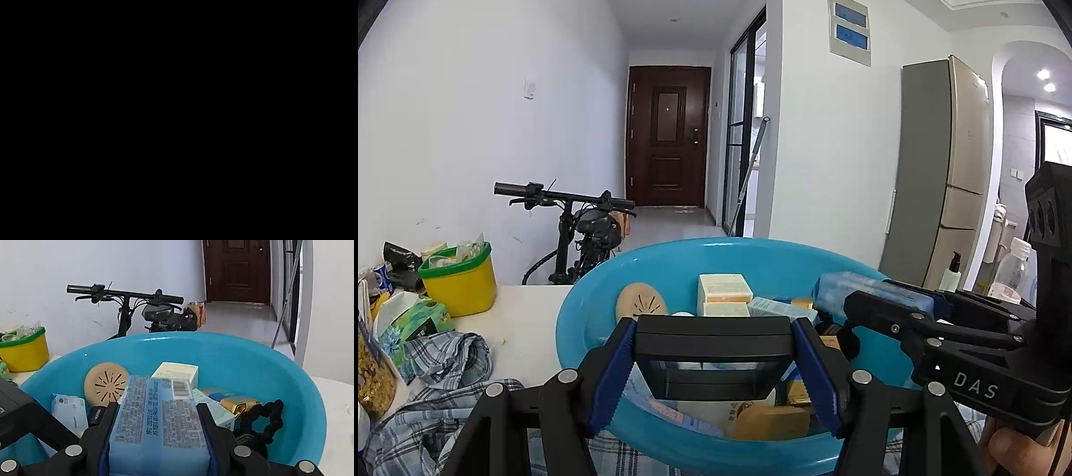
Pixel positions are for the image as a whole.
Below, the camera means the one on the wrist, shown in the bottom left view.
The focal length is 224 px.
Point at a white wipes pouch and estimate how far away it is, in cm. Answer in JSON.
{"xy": [69, 415], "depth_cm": 25.9}
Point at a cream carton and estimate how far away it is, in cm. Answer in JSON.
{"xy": [180, 372], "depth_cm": 32.2}
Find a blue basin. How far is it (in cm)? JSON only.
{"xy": [314, 417], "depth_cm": 14.6}
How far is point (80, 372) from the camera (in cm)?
33.0
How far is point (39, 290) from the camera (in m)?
0.894
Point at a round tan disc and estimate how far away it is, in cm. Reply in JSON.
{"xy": [107, 386], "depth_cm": 33.7}
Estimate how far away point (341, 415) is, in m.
0.254
